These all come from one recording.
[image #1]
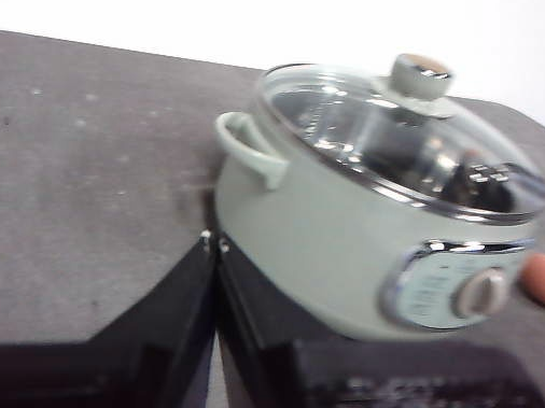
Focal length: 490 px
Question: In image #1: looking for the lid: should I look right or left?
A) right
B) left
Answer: A

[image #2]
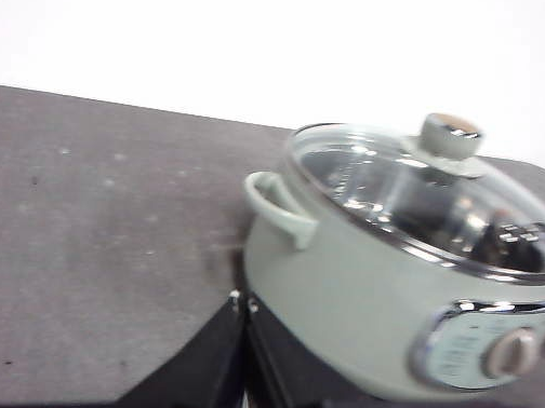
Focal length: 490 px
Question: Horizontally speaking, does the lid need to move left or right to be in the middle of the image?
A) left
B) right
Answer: A

